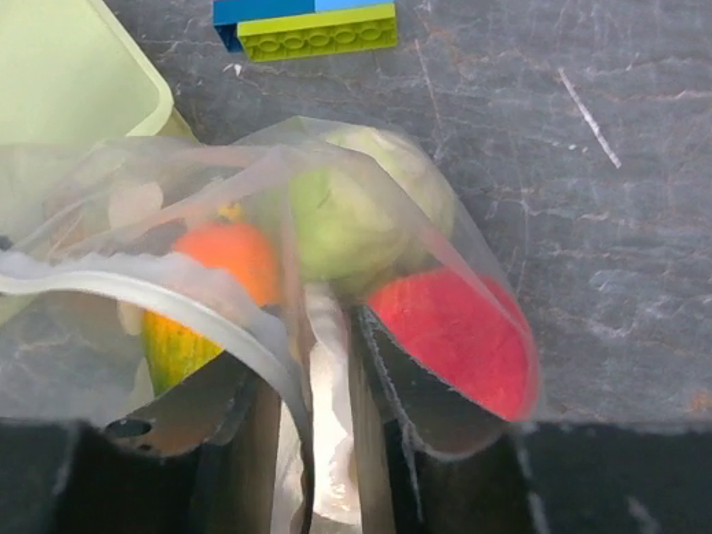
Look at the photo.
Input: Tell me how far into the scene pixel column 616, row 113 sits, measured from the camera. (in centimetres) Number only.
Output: 35.1
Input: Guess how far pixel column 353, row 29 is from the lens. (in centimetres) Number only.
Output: 35.5
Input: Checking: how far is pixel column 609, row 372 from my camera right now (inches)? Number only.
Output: 12.7
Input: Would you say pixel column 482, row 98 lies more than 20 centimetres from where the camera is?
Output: Yep.
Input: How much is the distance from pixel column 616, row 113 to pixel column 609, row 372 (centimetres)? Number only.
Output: 14.9
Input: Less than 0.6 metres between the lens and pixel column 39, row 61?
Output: Yep.
